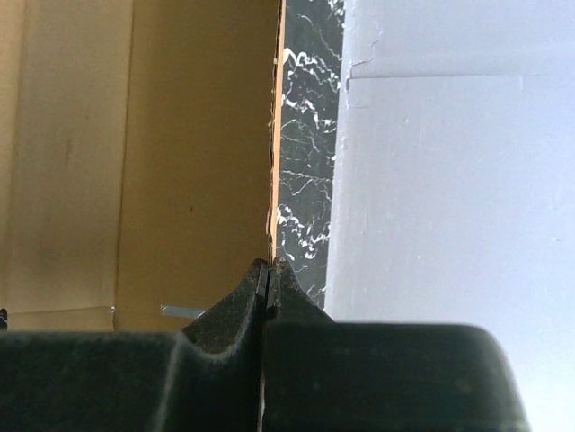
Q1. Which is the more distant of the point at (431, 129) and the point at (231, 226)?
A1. the point at (431, 129)

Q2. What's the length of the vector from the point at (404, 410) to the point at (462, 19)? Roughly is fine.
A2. 0.61 m

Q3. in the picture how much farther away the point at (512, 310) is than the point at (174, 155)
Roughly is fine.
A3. 0.30 m

